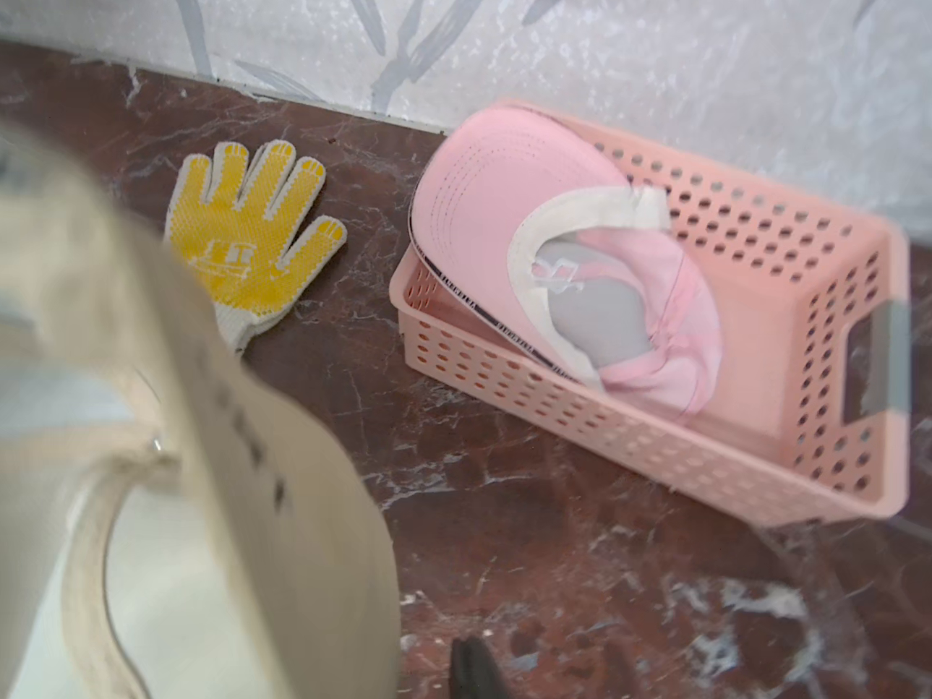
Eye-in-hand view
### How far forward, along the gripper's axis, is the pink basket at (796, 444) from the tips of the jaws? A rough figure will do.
Roughly 21 centimeters ahead of the tips.

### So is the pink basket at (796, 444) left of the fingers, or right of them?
Easy: right.

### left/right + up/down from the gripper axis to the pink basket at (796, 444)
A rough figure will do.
Move the gripper 27 centimeters right and 10 centimeters down.

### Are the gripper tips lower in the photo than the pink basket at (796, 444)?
Yes.

